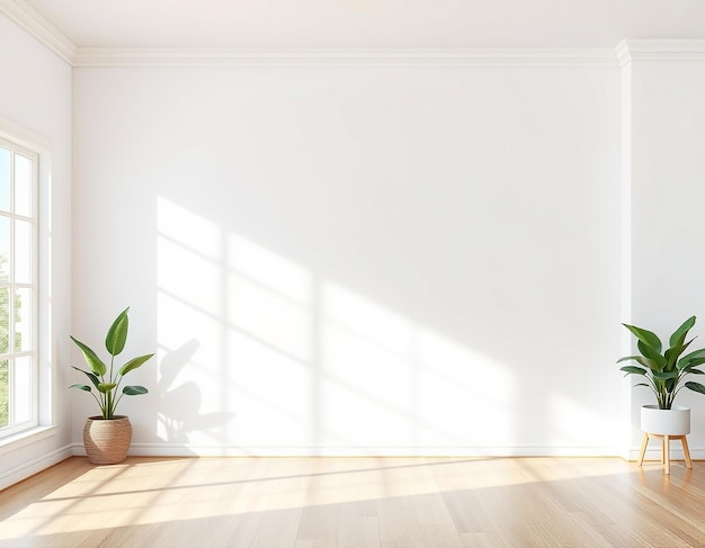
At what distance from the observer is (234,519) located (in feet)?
11.6

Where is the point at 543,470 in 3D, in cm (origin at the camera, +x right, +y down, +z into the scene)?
(115, 118, 458)

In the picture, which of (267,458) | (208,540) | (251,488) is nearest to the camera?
(208,540)

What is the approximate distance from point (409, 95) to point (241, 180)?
1.25 m

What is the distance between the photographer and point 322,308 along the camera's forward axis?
16.5 feet

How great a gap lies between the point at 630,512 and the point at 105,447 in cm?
304

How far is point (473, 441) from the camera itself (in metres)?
5.02

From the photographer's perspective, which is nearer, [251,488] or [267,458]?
[251,488]

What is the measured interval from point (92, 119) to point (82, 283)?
109cm

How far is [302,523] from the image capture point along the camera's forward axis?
3467mm

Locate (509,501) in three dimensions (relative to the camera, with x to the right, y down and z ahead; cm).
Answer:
(80, 116, 387)

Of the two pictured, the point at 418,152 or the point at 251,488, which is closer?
the point at 251,488

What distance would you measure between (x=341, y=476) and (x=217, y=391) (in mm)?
1108

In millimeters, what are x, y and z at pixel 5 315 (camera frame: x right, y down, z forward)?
(-2008, 241, 4406)

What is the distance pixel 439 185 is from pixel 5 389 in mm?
2951

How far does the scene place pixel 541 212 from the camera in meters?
5.05

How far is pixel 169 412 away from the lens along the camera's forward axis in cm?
504

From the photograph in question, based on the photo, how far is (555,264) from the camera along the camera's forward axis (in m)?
5.04

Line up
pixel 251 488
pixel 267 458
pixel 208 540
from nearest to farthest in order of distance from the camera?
pixel 208 540
pixel 251 488
pixel 267 458

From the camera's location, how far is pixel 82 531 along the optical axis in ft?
11.0

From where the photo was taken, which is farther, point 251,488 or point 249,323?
point 249,323

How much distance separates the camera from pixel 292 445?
16.5ft

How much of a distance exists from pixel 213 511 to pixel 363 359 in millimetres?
1652
